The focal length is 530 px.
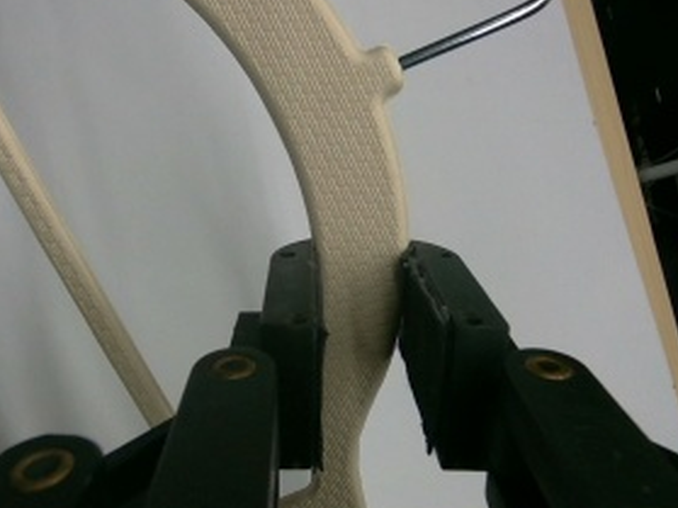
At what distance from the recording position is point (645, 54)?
5.465 ft

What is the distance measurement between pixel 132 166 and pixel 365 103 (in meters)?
0.125

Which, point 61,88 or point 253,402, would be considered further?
point 61,88

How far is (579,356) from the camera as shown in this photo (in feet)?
1.077

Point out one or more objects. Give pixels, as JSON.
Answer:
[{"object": "wire hook", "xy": [479, 27]}, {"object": "cream plastic hanger", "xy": [348, 168]}]

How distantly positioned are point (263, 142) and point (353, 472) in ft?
0.489

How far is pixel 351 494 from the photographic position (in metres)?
0.101

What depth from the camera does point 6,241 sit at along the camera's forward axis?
0.501 feet

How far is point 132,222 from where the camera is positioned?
177 millimetres

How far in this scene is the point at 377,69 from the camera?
81mm

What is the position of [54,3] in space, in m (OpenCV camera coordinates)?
(-0.097, -0.085, 0.174)

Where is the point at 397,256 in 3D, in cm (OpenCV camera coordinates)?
(1.0, 0.0, 8.9)

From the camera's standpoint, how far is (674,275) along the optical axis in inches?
38.06

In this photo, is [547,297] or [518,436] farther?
[547,297]

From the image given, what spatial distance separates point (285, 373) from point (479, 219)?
0.239 m

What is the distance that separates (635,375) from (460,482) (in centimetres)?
18.6

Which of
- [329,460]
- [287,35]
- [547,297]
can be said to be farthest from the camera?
[547,297]

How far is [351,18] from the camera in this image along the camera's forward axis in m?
0.263
